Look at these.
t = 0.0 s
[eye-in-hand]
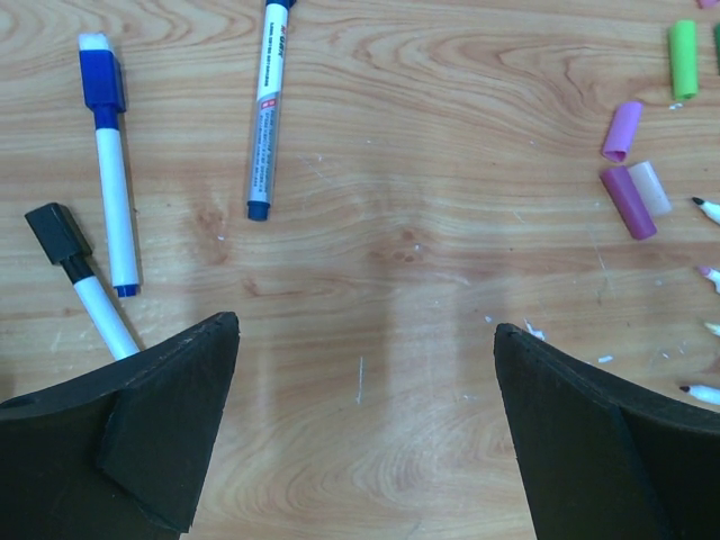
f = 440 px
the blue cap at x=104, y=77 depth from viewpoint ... 7.2 inches
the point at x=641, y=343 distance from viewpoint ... 9.3 inches
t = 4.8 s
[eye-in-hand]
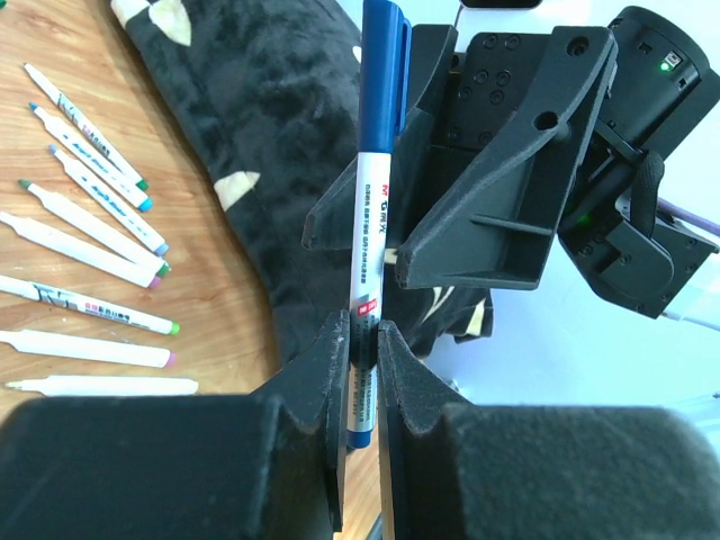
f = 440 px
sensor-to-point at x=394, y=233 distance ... 7.5 inches
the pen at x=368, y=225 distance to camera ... 5.2 inches
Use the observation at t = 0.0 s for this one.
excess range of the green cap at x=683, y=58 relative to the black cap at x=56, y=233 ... 2.6 inches
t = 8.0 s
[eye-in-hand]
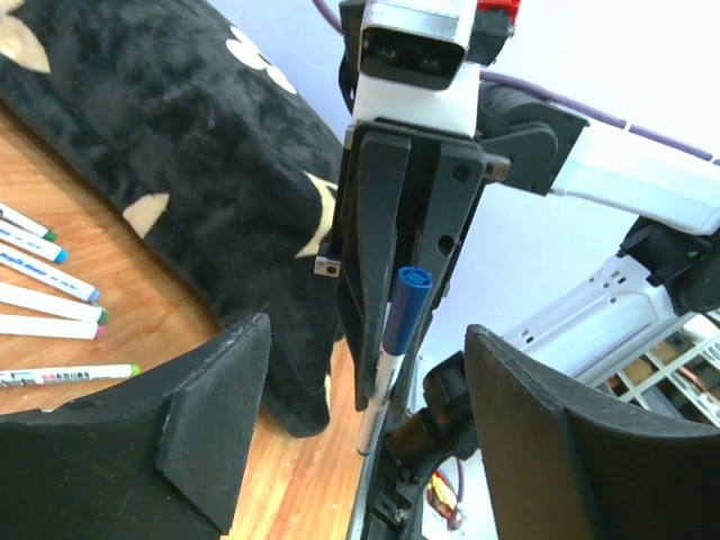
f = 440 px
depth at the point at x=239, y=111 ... 16.9 inches
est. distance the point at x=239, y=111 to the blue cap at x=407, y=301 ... 13.9 inches
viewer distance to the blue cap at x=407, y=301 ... 6.0 inches
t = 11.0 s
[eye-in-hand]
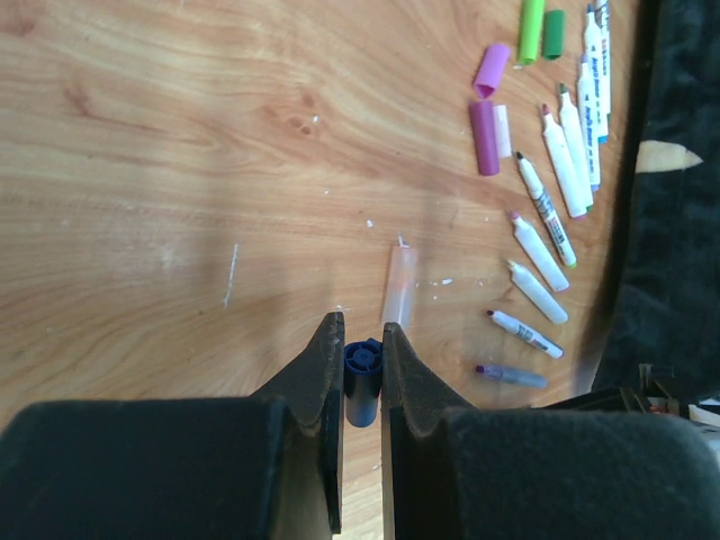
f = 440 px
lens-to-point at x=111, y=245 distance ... 4.9 inches
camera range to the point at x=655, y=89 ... 17.0 inches
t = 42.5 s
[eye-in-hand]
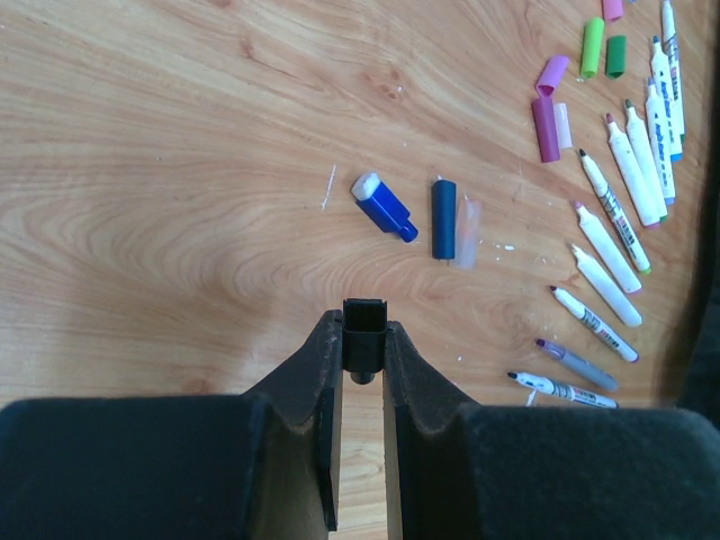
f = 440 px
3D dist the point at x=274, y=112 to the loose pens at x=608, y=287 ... 10.9 inches
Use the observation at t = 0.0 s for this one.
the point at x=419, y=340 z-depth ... 8.4 inches
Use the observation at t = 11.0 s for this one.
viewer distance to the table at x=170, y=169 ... 5.3 inches
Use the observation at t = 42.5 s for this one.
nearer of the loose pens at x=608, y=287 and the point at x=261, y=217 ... the point at x=261, y=217
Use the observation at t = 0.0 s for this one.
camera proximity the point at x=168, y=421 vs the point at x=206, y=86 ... the point at x=168, y=421
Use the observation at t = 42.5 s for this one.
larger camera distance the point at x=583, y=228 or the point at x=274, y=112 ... the point at x=583, y=228
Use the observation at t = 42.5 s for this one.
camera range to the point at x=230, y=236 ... 7.0 inches
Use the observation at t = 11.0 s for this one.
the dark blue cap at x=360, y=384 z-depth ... 4.9 inches
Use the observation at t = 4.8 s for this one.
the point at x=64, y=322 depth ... 10.7 inches
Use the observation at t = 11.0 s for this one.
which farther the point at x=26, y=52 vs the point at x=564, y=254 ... the point at x=564, y=254
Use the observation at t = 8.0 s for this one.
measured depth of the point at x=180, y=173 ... 16.6 inches
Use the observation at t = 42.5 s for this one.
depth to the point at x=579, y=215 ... 12.7 inches
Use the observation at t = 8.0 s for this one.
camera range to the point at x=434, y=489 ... 21.3 inches
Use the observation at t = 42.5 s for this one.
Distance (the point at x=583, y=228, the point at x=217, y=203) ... 10.3 inches
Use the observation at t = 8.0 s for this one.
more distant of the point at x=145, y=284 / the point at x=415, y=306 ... the point at x=145, y=284
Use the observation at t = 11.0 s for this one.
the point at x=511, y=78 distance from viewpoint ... 11.0 inches
